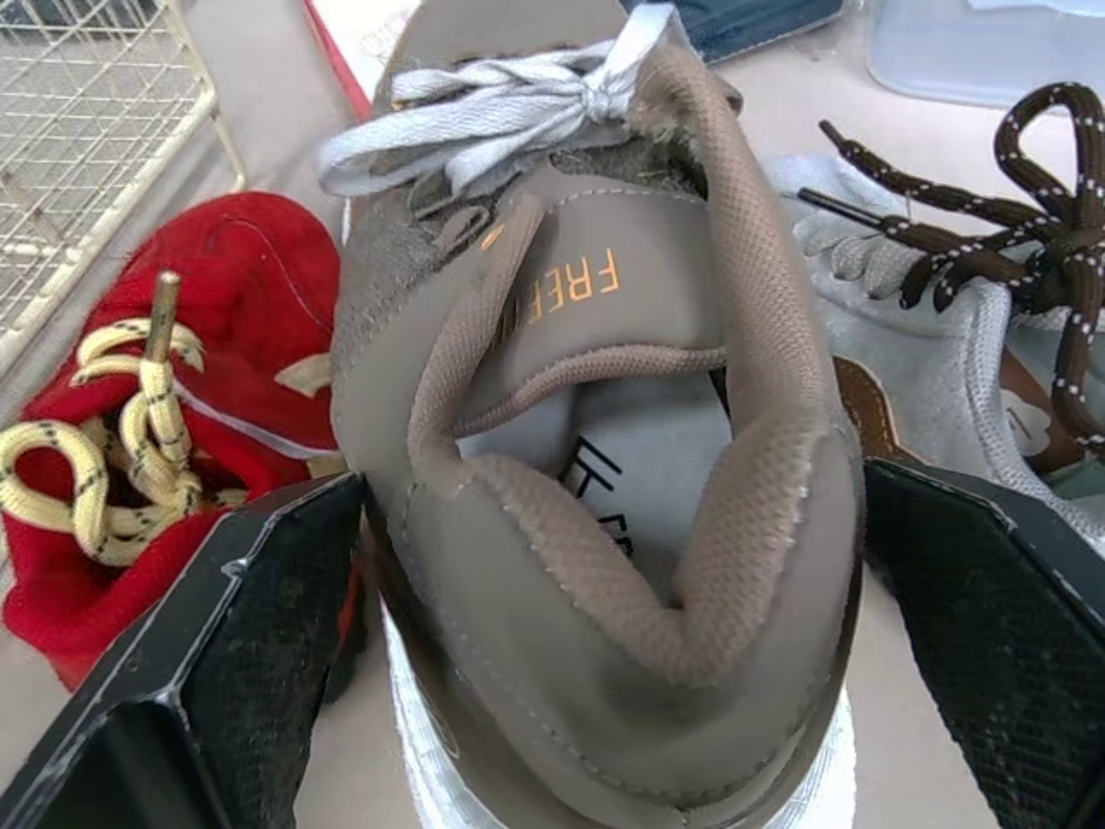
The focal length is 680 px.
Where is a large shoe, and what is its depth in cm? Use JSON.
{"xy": [618, 569], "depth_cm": 6.3}
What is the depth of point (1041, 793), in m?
0.06
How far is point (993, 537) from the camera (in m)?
0.07
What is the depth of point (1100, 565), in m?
0.06
